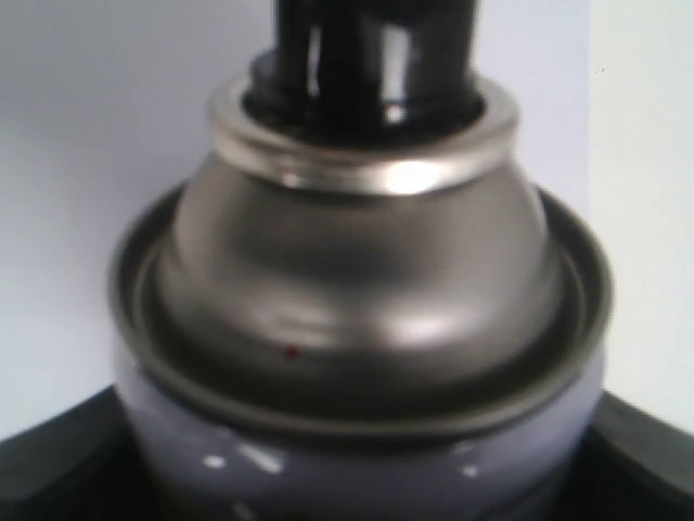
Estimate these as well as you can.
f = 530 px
Of point (645, 369) and point (129, 163), is the latter farther from the camera? -> nope
Where along the depth axis is point (617, 276), counting from the camera? Tell me briefly. -> Seen from the camera, point (617, 276) lies at a depth of 22.9 cm.
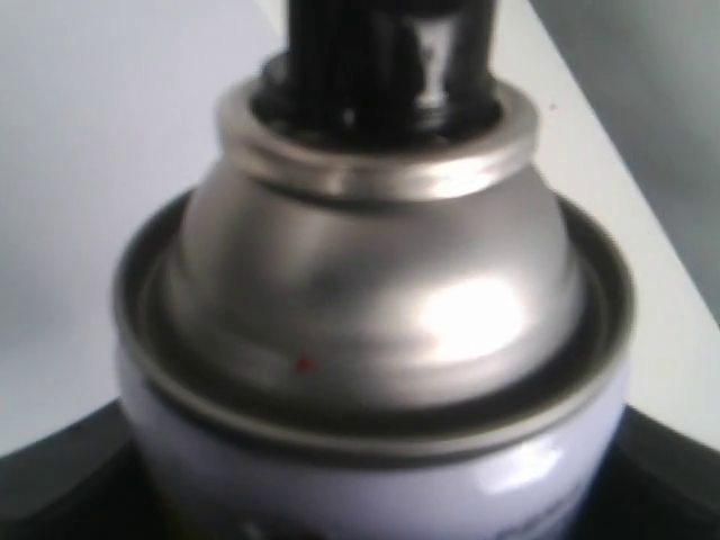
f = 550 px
Of point (659, 261) and point (68, 236), is the latter farther from the camera? -> nope
Where along the depth axis is point (122, 172), counting from the camera? Tell me briefly. -> Seen from the camera, point (122, 172) lies at a depth of 25.4 cm.
